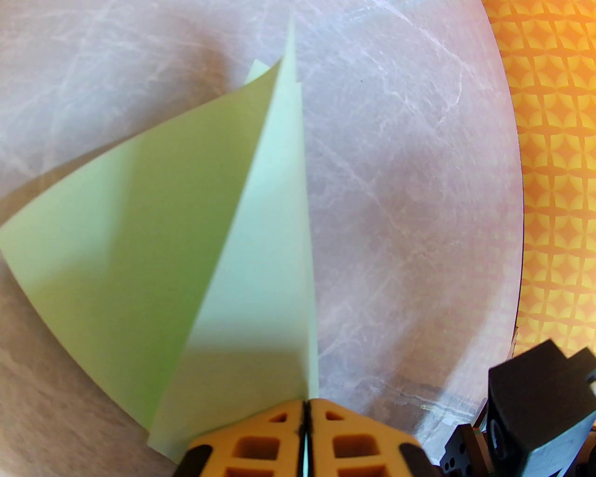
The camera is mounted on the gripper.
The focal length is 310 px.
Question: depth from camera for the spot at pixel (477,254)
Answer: The spot at pixel (477,254) appears at a camera distance of 20.8cm.

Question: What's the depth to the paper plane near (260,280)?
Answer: The camera depth at the paper plane near (260,280) is 7.7cm.

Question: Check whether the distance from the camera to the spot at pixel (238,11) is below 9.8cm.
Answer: yes

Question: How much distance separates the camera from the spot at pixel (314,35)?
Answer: Seen from the camera, the spot at pixel (314,35) lies at a depth of 8.4cm.

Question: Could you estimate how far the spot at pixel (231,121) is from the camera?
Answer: The spot at pixel (231,121) has a depth from the camera of 6.8cm.

